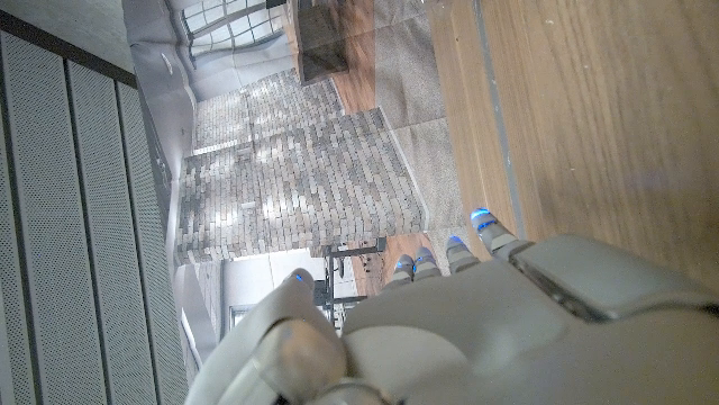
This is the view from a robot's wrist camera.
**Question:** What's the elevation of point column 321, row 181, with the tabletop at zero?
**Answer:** 305 millimetres.

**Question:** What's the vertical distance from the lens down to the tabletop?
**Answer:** 98 millimetres.

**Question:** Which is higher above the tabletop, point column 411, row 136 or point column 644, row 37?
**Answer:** Point column 411, row 136.

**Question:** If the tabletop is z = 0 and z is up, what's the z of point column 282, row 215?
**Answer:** 428 millimetres.

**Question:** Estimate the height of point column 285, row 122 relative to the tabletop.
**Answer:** 375 millimetres.

